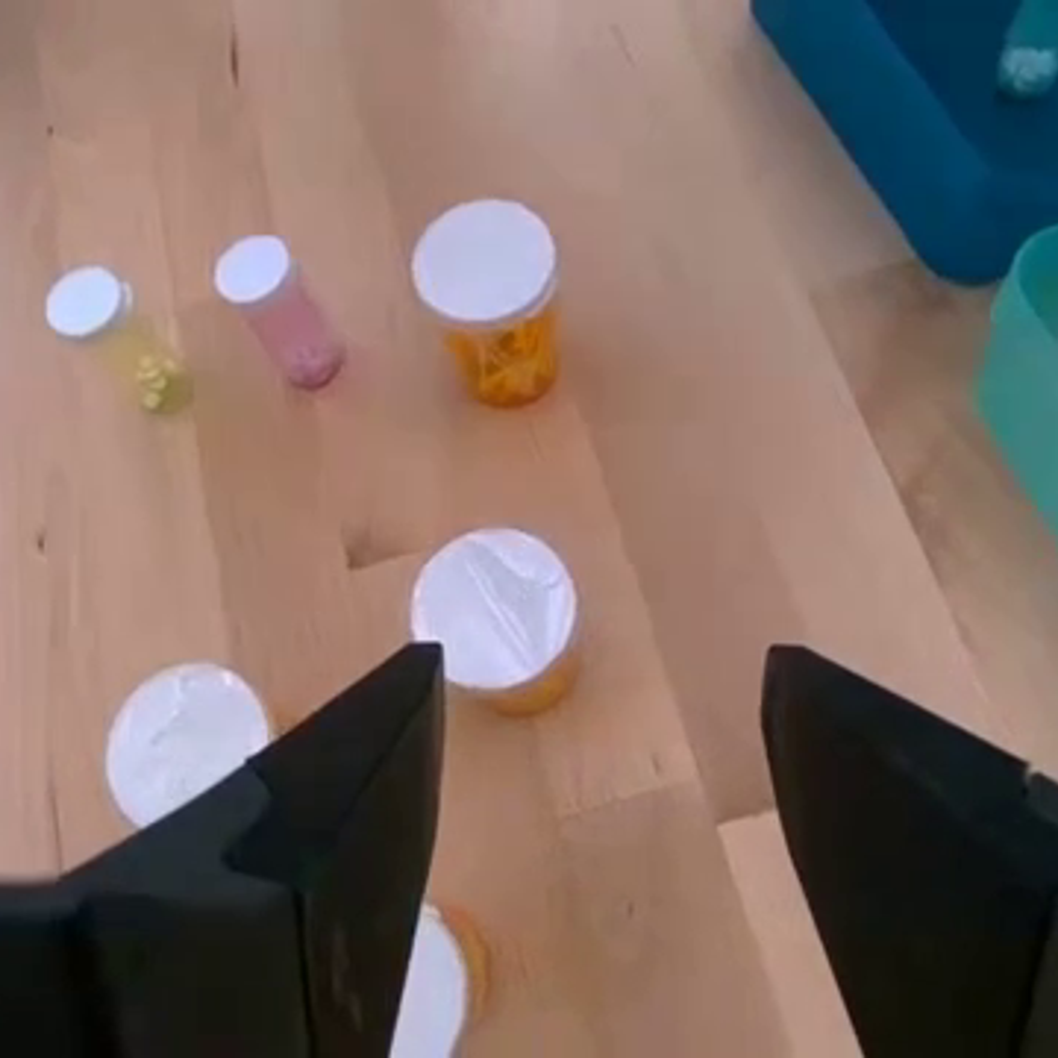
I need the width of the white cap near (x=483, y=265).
4.4 centimetres.
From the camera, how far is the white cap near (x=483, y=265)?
29.8 centimetres.
